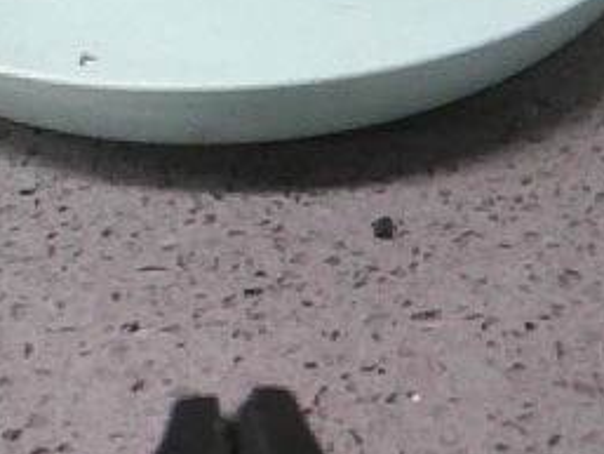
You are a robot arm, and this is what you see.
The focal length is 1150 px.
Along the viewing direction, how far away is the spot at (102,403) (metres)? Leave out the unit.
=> 0.174
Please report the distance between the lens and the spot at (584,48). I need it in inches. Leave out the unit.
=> 9.6
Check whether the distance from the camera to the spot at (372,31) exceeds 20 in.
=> No.
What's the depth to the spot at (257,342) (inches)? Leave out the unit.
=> 7.2
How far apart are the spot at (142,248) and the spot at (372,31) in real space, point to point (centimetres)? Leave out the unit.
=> 7.8
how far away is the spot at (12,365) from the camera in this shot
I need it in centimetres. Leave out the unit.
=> 17.9
